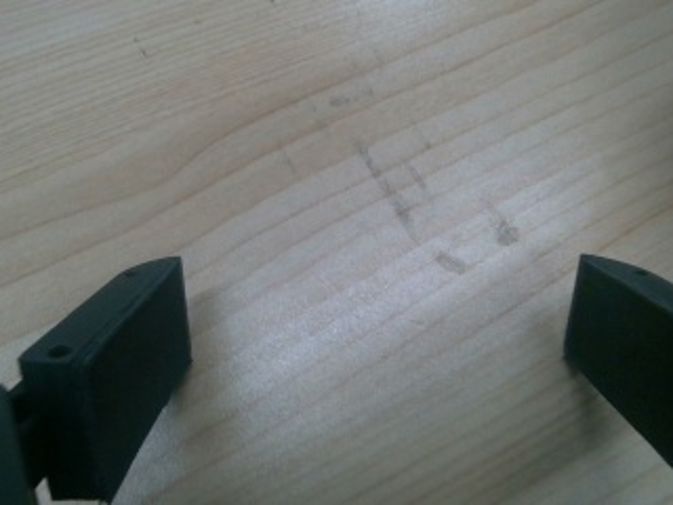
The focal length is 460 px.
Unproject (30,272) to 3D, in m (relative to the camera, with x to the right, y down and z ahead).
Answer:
(-0.075, 0.005, 0.109)

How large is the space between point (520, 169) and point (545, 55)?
41mm

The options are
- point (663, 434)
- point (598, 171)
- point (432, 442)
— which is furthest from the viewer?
point (598, 171)

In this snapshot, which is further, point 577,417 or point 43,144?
point 43,144

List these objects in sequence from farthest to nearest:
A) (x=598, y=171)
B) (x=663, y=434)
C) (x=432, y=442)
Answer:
(x=598, y=171), (x=432, y=442), (x=663, y=434)

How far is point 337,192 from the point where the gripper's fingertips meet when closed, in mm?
25

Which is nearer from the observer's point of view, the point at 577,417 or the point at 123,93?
the point at 577,417

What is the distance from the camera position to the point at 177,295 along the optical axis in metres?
0.084

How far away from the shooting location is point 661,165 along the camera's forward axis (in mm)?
121

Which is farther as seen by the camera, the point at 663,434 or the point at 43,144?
the point at 43,144

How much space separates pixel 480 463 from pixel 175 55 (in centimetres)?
13.4

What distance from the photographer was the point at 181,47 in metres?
0.134

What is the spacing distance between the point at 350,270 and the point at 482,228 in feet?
0.115

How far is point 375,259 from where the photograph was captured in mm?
111

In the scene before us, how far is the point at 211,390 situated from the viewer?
0.100m

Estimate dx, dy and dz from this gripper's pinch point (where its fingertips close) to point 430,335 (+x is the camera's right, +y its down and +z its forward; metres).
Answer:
(0.013, 0.011, -0.009)

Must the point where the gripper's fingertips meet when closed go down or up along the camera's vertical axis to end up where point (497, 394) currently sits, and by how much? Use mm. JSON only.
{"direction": "down", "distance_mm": 24}

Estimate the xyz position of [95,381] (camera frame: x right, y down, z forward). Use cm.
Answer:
(-3.3, 1.8, 6.1)

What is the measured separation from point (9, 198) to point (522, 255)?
13.1 centimetres

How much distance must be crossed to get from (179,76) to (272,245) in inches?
2.35

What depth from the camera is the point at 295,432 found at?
9.7cm

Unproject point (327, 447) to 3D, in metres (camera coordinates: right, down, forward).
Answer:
(-0.002, 0.041, 0.097)

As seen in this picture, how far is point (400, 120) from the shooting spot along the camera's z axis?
0.411ft

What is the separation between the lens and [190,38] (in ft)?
0.445

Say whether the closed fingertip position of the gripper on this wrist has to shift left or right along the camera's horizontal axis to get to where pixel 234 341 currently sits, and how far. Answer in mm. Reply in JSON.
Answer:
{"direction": "left", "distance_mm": 32}

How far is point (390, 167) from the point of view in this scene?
0.394 ft

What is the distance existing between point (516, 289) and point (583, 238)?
2.3cm
